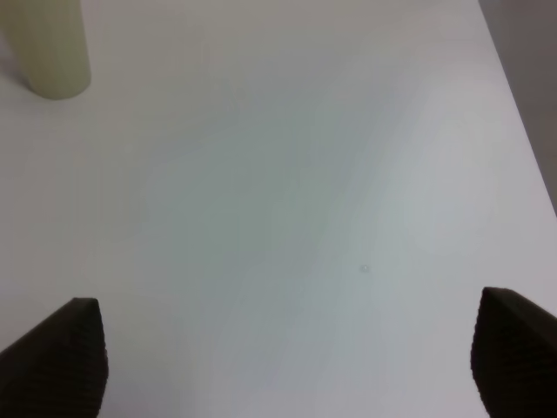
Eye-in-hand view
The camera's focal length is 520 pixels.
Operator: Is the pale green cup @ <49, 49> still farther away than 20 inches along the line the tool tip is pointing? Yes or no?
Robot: no
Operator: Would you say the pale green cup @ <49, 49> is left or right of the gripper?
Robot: From what I can see, left.
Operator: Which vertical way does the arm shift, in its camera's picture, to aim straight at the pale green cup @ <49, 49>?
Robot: Camera frame says up.
